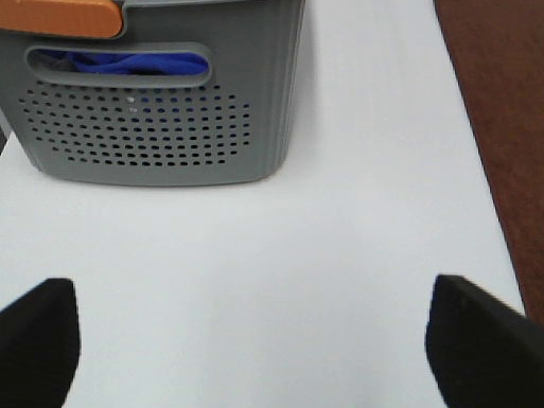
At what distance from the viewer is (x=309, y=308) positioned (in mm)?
391

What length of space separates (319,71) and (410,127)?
0.384ft

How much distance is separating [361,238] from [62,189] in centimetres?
25.9

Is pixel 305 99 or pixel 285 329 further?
pixel 305 99

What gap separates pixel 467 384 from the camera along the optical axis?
0.350 ft

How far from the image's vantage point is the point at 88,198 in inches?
17.58

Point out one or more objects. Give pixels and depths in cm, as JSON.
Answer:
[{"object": "orange handle", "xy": [16, 11], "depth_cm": 29.4}]

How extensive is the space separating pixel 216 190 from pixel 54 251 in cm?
14.0

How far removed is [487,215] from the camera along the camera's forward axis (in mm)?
447

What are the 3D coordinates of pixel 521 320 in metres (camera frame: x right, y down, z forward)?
(0.045, 0.021, 0.100)

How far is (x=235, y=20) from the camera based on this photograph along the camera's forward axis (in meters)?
0.310

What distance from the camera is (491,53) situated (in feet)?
1.904

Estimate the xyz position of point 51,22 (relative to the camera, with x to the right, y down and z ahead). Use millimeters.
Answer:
(-129, -106, 298)

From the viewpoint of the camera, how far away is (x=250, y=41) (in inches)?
12.83

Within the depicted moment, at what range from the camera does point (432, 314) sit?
0.122 metres

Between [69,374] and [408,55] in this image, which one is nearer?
[69,374]

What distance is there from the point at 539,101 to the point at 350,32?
0.211m

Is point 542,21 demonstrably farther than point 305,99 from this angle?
Yes
